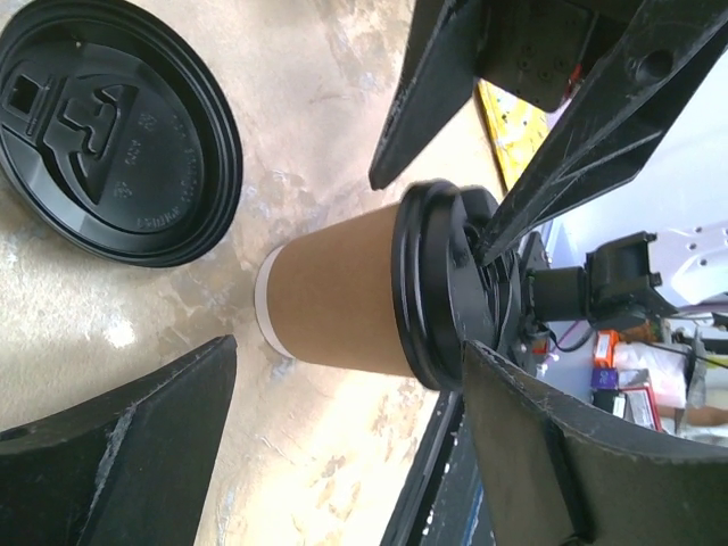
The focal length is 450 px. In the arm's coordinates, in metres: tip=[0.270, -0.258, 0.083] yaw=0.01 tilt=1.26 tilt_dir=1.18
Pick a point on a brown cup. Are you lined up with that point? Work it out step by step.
Brown cup: pixel (324, 302)
Where the gripper would land if lowered straight down: (346, 349)
Gap right in the image ≈ 0.003 m
Gap up in the image ≈ 0.018 m
Image right, in the arm's axes = (cos(yaw), sin(yaw)) = (cos(0.01), sin(0.01)) = (1.000, 0.010)
Image up, in the arm's axes = (-sin(yaw), cos(yaw)) = (-0.010, 1.000)
Move = gap right * image right + gap up * image up = 0.003 * (1.000, 0.010) + 0.018 * (-0.010, 1.000) = (0.003, 0.018) m
Goal = tip + move = (0.270, -0.258) + (0.003, 0.018) = (0.273, -0.240) m
Distance to move = sqrt(0.003^2 + 0.018^2) = 0.018 m
Lined up (within 0.02 m)? 0.018 < 0.02, so yes
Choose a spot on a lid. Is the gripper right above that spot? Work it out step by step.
Lid: pixel (120, 141)
Where the gripper would land if lowered straight down: (346, 349)
Gap right in the image ≈ -0.055 m
Gap up in the image ≈ 0.074 m
Image right, in the arm's axes = (cos(yaw), sin(yaw)) = (cos(0.01), sin(0.01)) = (1.000, 0.010)
Image up, in the arm's axes = (-sin(yaw), cos(yaw)) = (-0.010, 1.000)
Move = gap right * image right + gap up * image up = -0.055 * (1.000, 0.010) + 0.074 * (-0.010, 1.000) = (-0.056, 0.073) m
Goal = tip + move = (0.270, -0.258) + (-0.056, 0.073) = (0.214, -0.185) m
Distance to move = sqrt((-0.056)^2 + 0.073^2) = 0.092 m
Lined up (within 0.02 m)? 0.092 >= 0.02, so no
